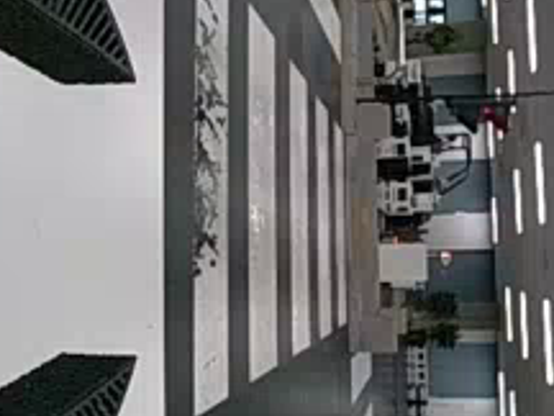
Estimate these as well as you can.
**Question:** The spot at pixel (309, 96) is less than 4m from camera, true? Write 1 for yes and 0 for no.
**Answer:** 0

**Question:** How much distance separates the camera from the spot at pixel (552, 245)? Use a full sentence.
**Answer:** From the lens, the spot at pixel (552, 245) is about 7.52m away.

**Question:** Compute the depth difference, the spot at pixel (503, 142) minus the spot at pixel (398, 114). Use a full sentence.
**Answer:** Relative to the camera, the spot at pixel (503, 142) is deeper than the spot at pixel (398, 114) by 2.52m.

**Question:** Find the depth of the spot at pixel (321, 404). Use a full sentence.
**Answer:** The distance from the camera to the spot at pixel (321, 404) comes out to 4.97m.

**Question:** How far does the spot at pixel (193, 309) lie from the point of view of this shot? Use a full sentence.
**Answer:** The z-distance from the camera to the spot at pixel (193, 309) is 2.52m.

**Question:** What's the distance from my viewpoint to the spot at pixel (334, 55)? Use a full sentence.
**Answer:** From where the picture was taken, the spot at pixel (334, 55) is about 6.23m away.

